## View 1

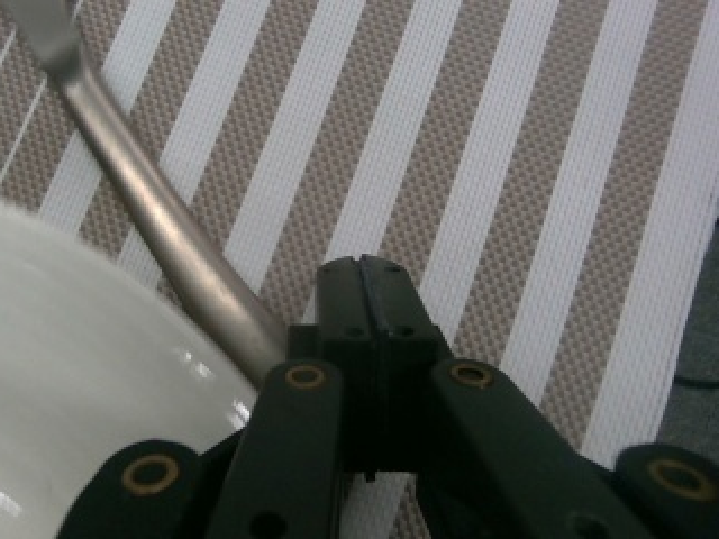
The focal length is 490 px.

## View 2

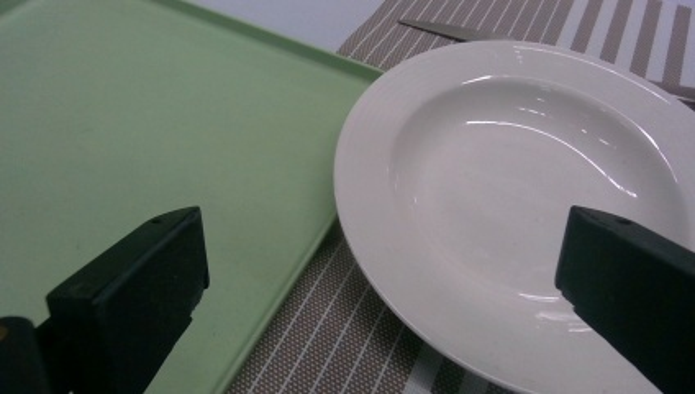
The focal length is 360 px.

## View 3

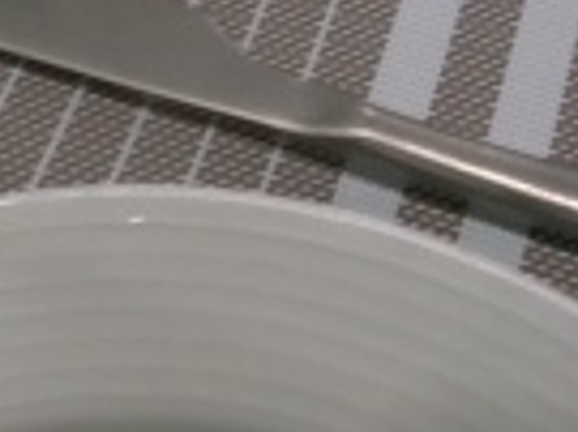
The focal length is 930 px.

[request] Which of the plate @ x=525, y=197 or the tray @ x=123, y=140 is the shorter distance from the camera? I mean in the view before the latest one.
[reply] The plate.
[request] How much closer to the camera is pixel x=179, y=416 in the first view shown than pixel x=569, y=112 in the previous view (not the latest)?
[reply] 14.8 centimeters.
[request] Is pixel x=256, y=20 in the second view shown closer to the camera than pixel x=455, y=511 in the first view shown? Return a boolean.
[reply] False
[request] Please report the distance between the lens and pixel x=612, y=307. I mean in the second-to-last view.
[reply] Approx. 7.6 centimeters.
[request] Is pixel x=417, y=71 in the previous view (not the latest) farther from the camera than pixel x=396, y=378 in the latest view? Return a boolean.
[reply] True
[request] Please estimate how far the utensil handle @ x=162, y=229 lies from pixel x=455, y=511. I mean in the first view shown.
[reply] Approx. 8.2 centimeters.
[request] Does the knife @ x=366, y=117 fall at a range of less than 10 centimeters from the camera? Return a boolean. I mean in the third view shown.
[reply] False
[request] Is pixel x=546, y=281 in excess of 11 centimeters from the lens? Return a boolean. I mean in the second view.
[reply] True
